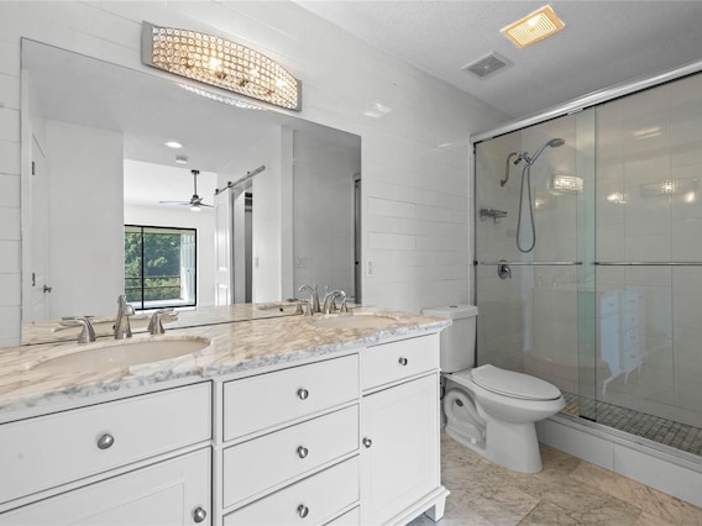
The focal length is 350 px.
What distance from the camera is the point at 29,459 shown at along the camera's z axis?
0.71m

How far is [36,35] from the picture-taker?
1.16m

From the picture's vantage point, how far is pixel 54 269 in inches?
47.0

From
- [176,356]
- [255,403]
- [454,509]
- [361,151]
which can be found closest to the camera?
[255,403]

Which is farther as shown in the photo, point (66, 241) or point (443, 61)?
point (443, 61)

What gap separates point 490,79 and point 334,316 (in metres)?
1.99

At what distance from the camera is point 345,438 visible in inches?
46.7

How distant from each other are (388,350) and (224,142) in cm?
114

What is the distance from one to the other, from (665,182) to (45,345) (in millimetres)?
3199

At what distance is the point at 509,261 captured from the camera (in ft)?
8.44

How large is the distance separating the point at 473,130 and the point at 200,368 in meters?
2.61

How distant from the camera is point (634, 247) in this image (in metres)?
2.26

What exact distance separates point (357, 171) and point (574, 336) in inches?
71.2

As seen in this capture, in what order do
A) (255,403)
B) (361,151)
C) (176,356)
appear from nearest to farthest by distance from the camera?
(255,403), (176,356), (361,151)

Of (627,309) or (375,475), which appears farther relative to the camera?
(627,309)

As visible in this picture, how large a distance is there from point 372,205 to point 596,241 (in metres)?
1.49

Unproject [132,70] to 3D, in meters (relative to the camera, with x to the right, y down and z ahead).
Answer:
(-0.81, -0.72, 1.33)

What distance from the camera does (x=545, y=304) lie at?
8.08ft

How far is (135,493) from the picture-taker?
814 millimetres

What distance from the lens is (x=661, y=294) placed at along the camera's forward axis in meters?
2.17

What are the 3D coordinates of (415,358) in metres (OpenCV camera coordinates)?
(0.27, 0.39, 1.44)

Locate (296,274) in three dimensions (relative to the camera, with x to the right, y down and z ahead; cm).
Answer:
(-28, 6, 181)

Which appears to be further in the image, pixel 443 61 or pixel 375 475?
pixel 443 61
